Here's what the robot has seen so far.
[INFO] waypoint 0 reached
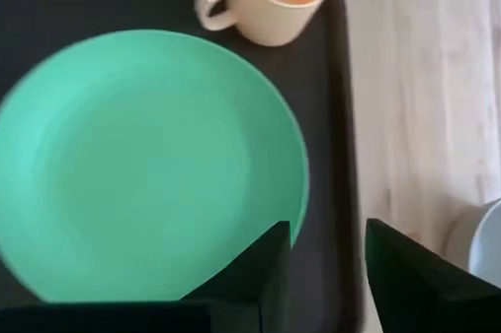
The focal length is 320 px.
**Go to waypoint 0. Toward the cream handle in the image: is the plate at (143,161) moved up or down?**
up

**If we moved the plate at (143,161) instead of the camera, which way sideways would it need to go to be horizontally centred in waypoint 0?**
right

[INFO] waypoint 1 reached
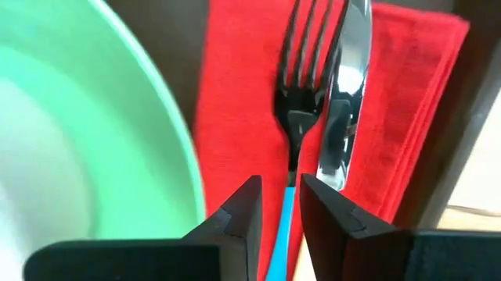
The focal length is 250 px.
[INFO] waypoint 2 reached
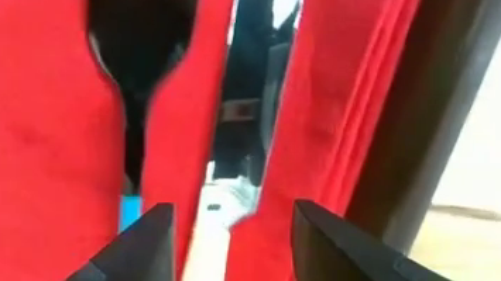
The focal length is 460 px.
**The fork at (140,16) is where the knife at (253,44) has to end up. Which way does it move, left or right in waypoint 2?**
left

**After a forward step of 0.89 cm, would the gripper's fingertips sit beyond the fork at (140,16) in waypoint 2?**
No.

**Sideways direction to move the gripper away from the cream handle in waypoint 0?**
right

